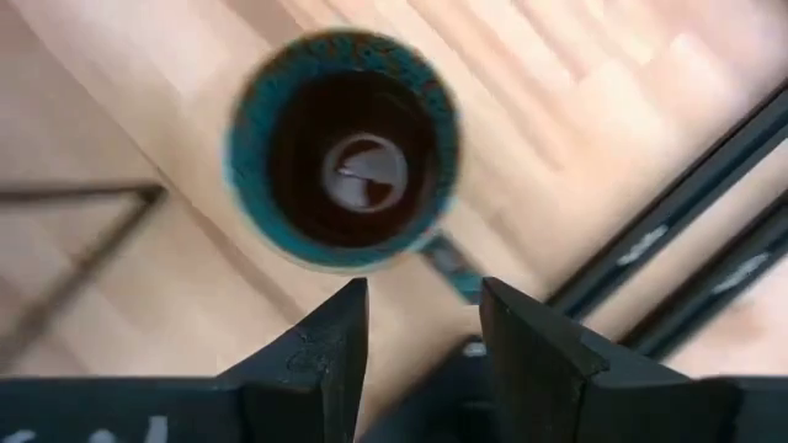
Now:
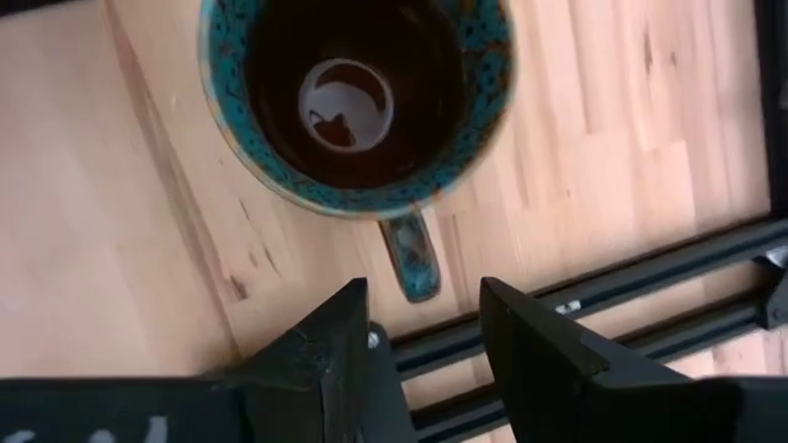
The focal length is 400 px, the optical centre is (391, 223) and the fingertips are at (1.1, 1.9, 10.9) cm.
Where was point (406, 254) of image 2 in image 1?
[454, 270]
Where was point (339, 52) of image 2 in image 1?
[339, 135]
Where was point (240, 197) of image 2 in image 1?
[322, 287]
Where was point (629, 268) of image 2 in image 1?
[697, 171]
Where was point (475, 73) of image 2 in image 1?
[428, 108]
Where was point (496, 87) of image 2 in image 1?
[447, 111]
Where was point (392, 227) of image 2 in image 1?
[428, 254]
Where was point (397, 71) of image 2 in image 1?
[387, 129]
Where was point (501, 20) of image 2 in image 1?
[422, 66]
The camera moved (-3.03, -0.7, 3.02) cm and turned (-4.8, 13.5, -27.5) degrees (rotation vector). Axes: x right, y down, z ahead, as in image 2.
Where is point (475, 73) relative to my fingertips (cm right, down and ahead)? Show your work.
Match in image 1: (428, 108)
Lens distortion: small
Without the rotation = (428, 108) rotated by (4.8, -13.5, 27.5) degrees = (395, 82)
Parallax in x = 395 - 475 = -80 px
Pixels from centre = 395 - 391 = 4 px
Depth = (focal length * move right - pixels from centre * move ahead) / parallax = (400 * (-3.03) - 4 * 3.02) / (-80) = (-1212 - 12.08) / (-80) = -1224.08 / (-80) = 15.3 cm
Right of the camera = (x - centre x) * depth / focal length = (475 - 391) * 15.3 / 400 = 3.2 cm
Down from the camera = (y - centre y) * depth / focal length = (73 - 223) * 15.3 / 400 = -5.7 cm
From the fingertips = (right, down, depth) - fingertips = (3.2, -5.7, 15.3) - (1.1, 1.9, 10.9) = (2.1, -7.6, 4.4) cm
Is that point where the fingertips would close? no
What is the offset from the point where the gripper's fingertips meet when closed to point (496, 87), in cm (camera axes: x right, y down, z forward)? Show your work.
Match in image 1: (447, 111)
Lens distortion: small
Without the rotation = (447, 111) rotated by (4.8, -13.5, 27.5) degrees = (410, 95)
Parallax in x = 410 - 496 = -86 px
Pixels from centre = 410 - 391 = 19 px
Depth = (focal length * move right - pixels from centre * move ahead) / parallax = (400 * (-3.03) - 19 * 3.02) / (-86) = (-1212 - 57.38) / (-86) = -1269.38 / (-86) = 14.8 cm
Right of the camera = (x - centre x) * depth / focal length = (496 - 391) * 14.8 / 400 = 3.9 cm
Down from the camera = (y - centre y) * depth / focal length = (87 - 223) * 14.8 / 400 = -5.0 cm
From the fingertips = (right, down, depth) - fingertips = (3.9, -5.0, 14.8) - (1.1, 1.9, 10.9) = (2.8, -6.9, 3.9) cm
Is that point where the fingertips would close? no
